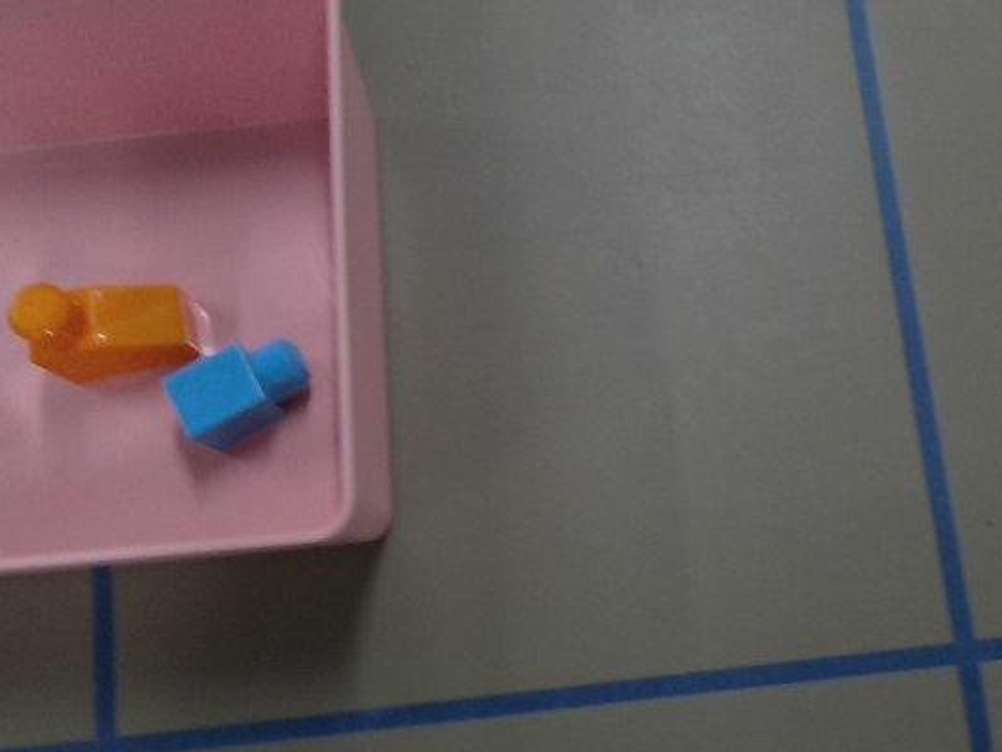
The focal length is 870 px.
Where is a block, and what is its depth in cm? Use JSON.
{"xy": [226, 396], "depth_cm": 39.4}
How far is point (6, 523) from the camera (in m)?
0.414
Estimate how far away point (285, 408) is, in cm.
42.1
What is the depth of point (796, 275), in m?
0.431
